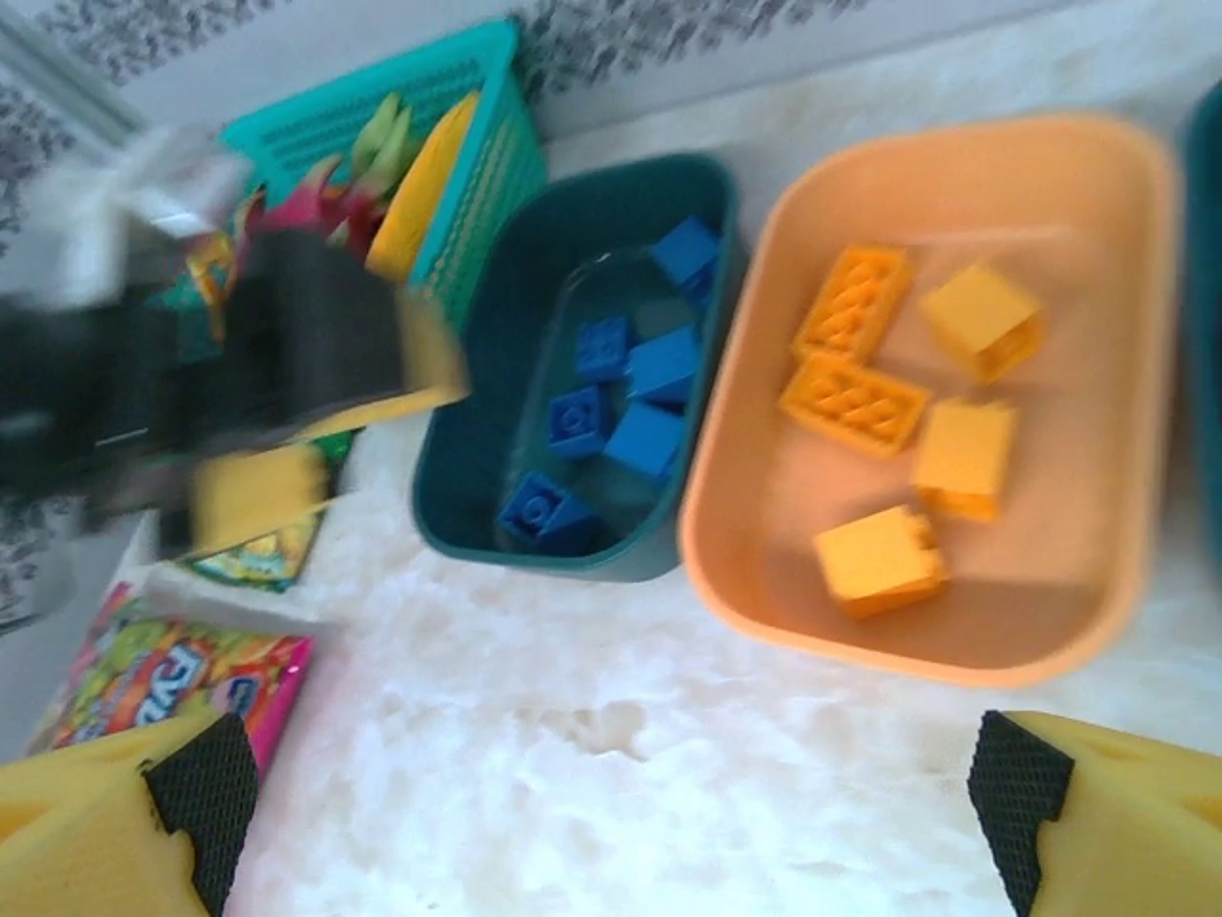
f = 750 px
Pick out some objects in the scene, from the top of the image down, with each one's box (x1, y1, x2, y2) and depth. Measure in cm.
turquoise plastic basket: [221, 21, 546, 329], 50.2 cm
orange plastic bin: [682, 115, 1180, 686], 33.9 cm
dark teal plastic bin: [414, 155, 747, 581], 49.8 cm
blue toy brick: [651, 218, 720, 311], 42.7 cm
orange toy brick: [792, 246, 911, 363], 37.3 cm
orange toy brick: [920, 266, 1044, 384], 32.2 cm
blue toy brick: [575, 317, 632, 382], 44.5 cm
blue toy brick: [628, 325, 701, 405], 40.1 cm
orange toy brick: [779, 353, 930, 457], 34.5 cm
blue toy brick: [548, 386, 613, 460], 42.5 cm
orange toy brick: [913, 399, 1016, 522], 30.6 cm
blue toy brick: [603, 401, 684, 483], 38.7 cm
blue toy brick: [498, 472, 600, 556], 39.5 cm
orange toy brick: [813, 506, 947, 617], 30.2 cm
colorful candy bag: [31, 583, 313, 772], 49.2 cm

